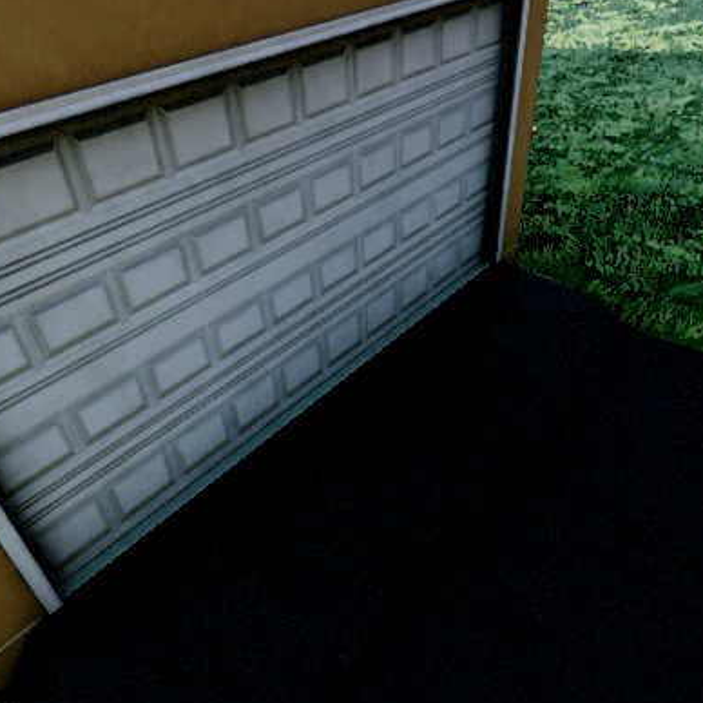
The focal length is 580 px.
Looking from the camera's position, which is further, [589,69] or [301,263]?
[589,69]

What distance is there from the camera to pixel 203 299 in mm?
3464

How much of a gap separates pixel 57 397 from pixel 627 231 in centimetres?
677

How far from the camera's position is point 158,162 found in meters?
2.92

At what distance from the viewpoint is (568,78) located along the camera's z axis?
1340 centimetres

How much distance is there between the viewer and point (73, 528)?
326 cm

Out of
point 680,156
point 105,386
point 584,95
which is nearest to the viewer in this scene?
point 105,386

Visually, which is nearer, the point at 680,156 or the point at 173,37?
the point at 173,37

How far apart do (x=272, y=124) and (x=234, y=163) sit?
0.36 meters

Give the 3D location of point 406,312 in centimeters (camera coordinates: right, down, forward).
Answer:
(47, -35, 544)

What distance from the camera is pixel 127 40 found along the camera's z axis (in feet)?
8.16

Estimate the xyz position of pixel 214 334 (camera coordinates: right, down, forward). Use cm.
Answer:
(-89, -11, 363)

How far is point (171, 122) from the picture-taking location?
9.51ft

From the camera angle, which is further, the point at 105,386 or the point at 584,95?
the point at 584,95

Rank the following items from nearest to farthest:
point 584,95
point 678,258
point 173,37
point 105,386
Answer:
point 173,37, point 105,386, point 678,258, point 584,95

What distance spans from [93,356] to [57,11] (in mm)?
1581

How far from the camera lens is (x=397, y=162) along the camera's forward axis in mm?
4526

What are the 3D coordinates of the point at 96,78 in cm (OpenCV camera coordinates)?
(-111, -117, 243)

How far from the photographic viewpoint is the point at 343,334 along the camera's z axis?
187 inches

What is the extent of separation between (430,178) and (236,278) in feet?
7.06

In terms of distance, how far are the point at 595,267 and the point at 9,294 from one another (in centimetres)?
612

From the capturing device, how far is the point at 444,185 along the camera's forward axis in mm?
5181

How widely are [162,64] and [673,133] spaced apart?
10.3 metres
